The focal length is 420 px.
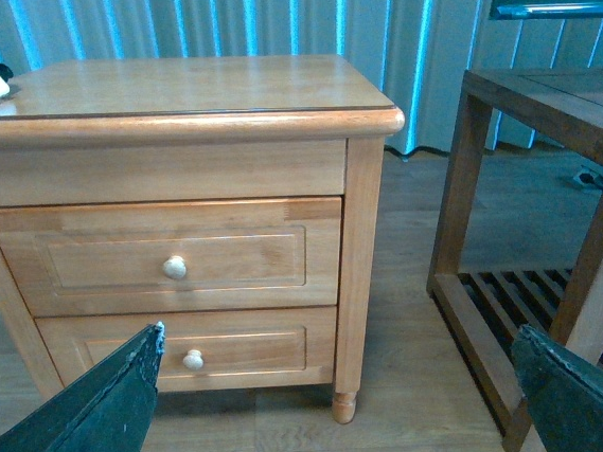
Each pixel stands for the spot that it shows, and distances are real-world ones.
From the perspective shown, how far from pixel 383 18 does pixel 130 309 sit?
4.148ft

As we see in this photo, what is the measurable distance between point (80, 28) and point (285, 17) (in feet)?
2.149

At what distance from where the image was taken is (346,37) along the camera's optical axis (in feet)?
4.616

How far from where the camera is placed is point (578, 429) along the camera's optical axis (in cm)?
7.7

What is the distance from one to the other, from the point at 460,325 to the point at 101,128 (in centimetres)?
66.6

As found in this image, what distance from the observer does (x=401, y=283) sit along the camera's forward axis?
963 mm

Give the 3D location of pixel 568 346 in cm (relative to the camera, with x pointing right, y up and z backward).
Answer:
(30.4, -13.8, -47.7)

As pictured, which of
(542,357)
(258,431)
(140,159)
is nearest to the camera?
(542,357)

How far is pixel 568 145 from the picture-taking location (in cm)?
46.3

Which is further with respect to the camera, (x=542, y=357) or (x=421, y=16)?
(x=421, y=16)

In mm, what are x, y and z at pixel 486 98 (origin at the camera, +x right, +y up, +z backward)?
(279, 191, -642)

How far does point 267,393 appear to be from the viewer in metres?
0.708

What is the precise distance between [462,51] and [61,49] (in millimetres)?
1336

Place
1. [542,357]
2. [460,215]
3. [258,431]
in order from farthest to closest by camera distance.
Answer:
[460,215]
[258,431]
[542,357]

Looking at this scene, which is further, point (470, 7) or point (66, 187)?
point (470, 7)

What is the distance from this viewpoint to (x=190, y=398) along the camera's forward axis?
0.699 metres

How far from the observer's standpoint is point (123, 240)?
45.3cm

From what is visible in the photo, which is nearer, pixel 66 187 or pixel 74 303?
pixel 66 187

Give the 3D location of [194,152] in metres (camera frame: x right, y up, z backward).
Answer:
(-0.104, 0.071, -0.410)

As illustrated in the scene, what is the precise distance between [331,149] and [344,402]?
0.405 metres

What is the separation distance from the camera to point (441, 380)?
0.725m

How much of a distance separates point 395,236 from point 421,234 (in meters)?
0.071

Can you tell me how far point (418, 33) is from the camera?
4.671 ft
